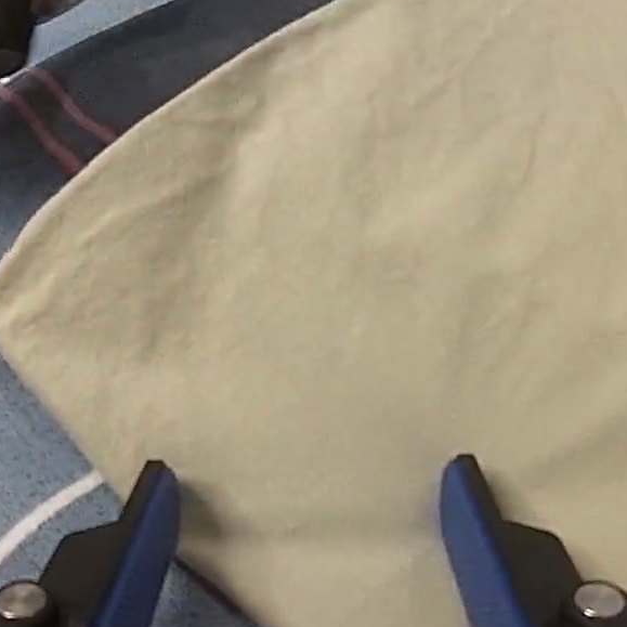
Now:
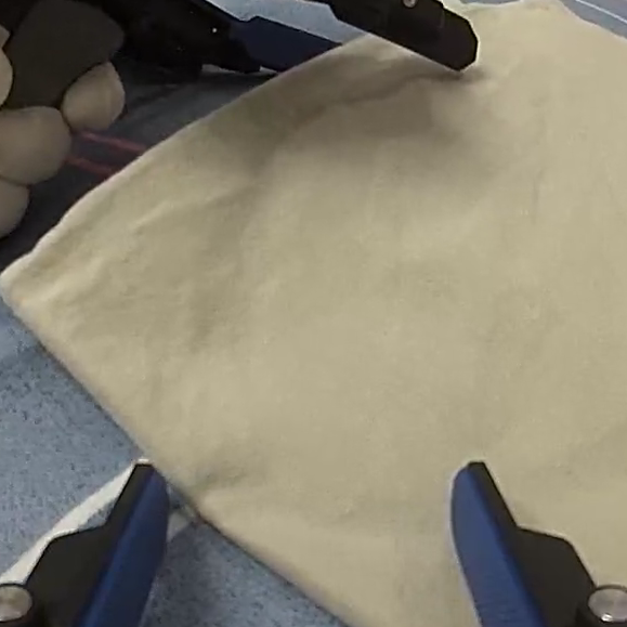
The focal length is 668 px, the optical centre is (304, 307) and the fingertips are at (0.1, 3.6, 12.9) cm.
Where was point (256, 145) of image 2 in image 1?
[217, 132]
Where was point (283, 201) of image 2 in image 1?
[242, 192]
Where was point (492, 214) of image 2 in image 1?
[478, 182]
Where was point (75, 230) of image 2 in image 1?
[29, 248]
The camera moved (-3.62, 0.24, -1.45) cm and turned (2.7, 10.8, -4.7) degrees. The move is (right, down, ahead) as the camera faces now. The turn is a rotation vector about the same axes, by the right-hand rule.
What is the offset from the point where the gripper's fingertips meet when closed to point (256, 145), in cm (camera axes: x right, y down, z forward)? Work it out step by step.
Same point in image 1: (217, 132)
Lens distortion: small
With the camera's turn undone = (217, 132) rotated by (-2.7, -10.8, 4.7) degrees = (100, 147)
Disparity in x = 100 − 256 = -156 px
Pixels from centre = 100 − 304 = -204 px
Depth = (focal length × move right − pixels from centre × move ahead) / disparity = (668 × (-3.62) − (-204) × (-1.45)) / (-156) = (-2418.16 − 295.8) / (-156) = -2713.96 / (-156) = 17.4 cm
Right of the camera = (x − centre x) × depth / focal length = (256 − 304) × 17.4 / 668 = -1.3 cm
Down from the camera = (y − centre y) × depth / focal length = (145 − 307) × 17.4 / 668 = -4.2 cm
From the fingertips = (right, down, depth) − fingertips = (-1.3, -4.2, 17.4) − (0.1, 3.6, 12.9) = (-1.4, -7.8, 4.5) cm
Between the fingers? no
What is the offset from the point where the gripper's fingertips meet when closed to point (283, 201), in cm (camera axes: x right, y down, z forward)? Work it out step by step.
Same point in image 1: (242, 192)
Lens distortion: small
With the camera's turn undone = (242, 192) rotated by (-2.7, -10.8, 4.7) degrees = (121, 211)
Disparity in x = 121 − 283 = -162 px
Pixels from centre = 121 − 304 = -183 px
Depth = (focal length × move right − pixels from centre × move ahead) / disparity = (668 × (-3.62) − (-183) × (-1.45)) / (-162) = (-2418.16 − 265.35) / (-162) = -2683.51 / (-162) = 16.6 cm
Right of the camera = (x − centre x) × depth / focal length = (283 − 304) × 16.6 / 668 = -0.5 cm
Down from the camera = (y − centre y) × depth / focal length = (201 − 307) × 16.6 / 668 = -2.6 cm
From the fingertips = (right, down, depth) − fingertips = (-0.5, -2.6, 16.6) − (0.1, 3.6, 12.9) = (-0.6, -6.2, 3.7) cm
Between the fingers? no
